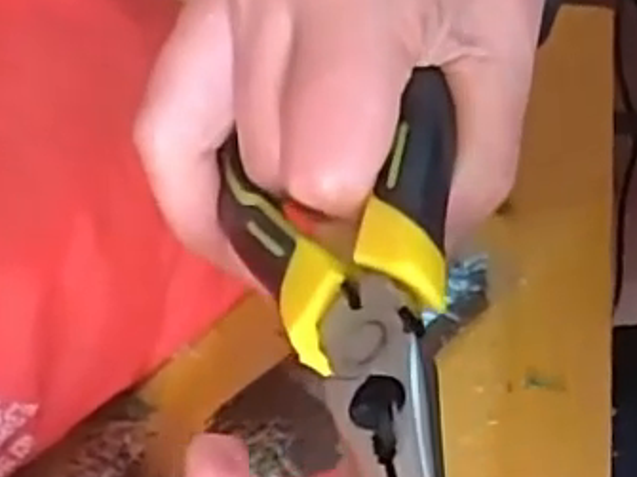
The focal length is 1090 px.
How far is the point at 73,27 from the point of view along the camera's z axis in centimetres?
39.9

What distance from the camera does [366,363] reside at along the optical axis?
19.2cm

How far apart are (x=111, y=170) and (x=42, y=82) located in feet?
0.114

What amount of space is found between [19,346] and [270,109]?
0.157 meters

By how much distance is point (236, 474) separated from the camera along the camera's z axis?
0.201 metres

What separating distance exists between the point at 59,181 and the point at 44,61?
0.144 ft

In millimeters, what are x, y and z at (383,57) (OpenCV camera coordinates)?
(13, -35, 217)

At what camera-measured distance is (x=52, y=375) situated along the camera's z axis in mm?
371

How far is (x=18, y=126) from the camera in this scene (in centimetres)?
37.6

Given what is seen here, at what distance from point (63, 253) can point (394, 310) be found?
182mm

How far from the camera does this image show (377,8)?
0.700 ft

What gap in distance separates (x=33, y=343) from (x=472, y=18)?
0.189 metres

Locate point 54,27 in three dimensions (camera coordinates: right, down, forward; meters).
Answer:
(-0.086, -0.070, 0.396)

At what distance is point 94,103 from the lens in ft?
1.281

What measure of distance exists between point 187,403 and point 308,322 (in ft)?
0.736

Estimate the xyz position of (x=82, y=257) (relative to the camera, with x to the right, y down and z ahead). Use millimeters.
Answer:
(-73, 7, 364)

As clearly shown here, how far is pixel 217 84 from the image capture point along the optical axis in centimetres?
24.7

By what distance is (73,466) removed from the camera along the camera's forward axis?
396 mm
